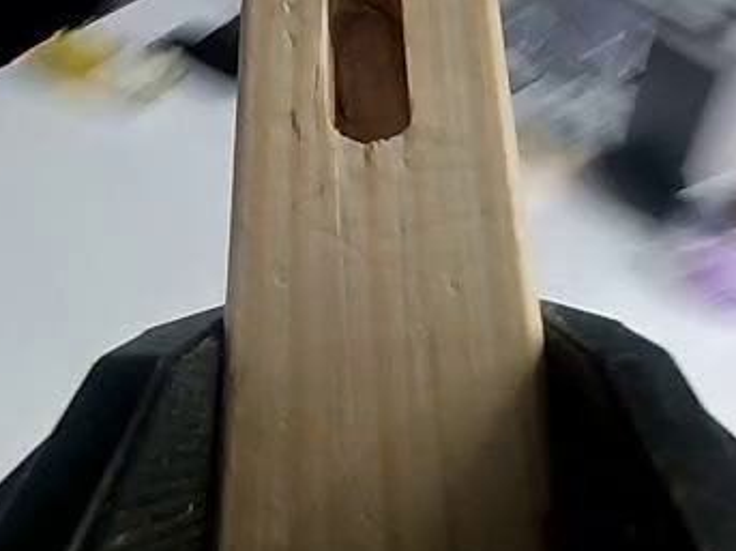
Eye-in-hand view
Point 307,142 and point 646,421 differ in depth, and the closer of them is point 646,421.
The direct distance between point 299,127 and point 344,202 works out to 0.5 in.
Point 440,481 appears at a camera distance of 2.9 in.
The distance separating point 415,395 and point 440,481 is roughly 0.4 in.
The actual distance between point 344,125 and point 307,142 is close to 0.4 in.
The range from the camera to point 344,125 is 3.8 in.
